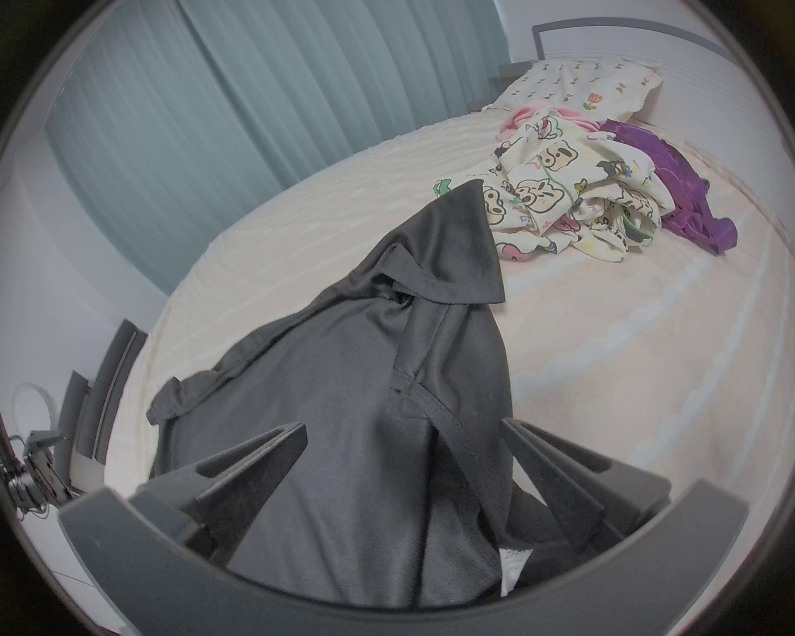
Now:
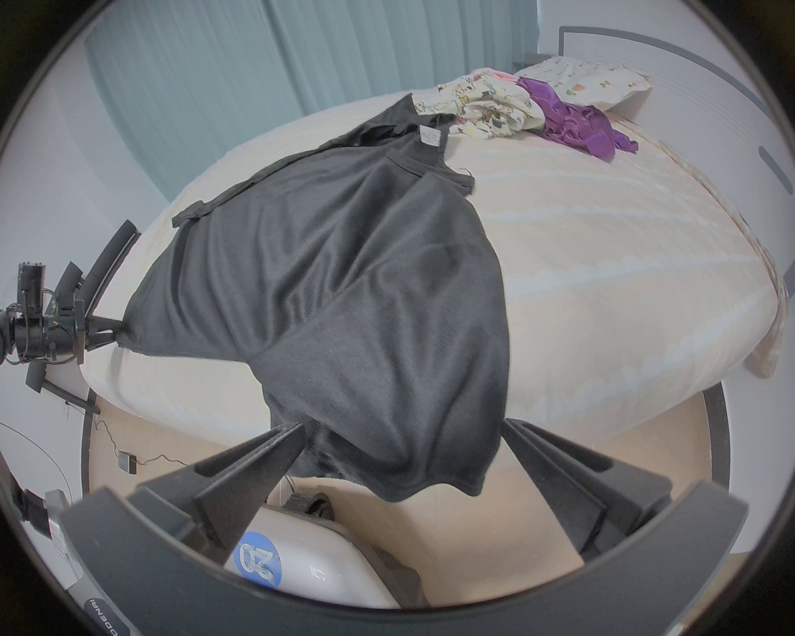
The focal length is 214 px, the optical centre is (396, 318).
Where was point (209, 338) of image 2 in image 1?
out of view
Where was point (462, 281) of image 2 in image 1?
out of view
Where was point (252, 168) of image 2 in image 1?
[228, 309]
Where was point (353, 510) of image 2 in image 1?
out of view
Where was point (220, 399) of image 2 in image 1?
out of view
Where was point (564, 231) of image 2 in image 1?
out of view
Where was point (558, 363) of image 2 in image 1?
out of view
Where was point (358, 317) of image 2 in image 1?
out of view
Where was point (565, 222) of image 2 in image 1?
out of view
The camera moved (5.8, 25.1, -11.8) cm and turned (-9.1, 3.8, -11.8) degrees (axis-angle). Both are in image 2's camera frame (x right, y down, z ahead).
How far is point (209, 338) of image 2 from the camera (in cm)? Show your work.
In image 1: out of view, so can't triangulate
Estimated depth ≈ 14.3 cm
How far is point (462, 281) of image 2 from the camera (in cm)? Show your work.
In image 1: out of view, so can't triangulate
Estimated depth ≈ 13.0 cm
